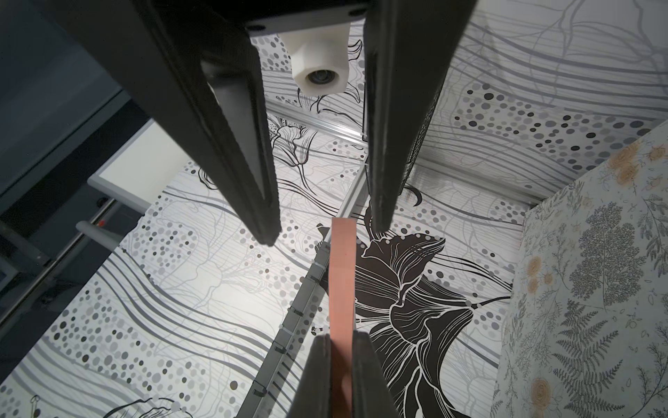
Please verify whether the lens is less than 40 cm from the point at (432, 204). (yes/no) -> no
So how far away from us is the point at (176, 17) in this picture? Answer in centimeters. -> 5.2 cm
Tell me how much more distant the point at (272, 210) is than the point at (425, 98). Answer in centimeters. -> 3.5 cm
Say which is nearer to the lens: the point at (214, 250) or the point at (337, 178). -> the point at (214, 250)
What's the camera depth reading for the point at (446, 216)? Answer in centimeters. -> 63.3 cm
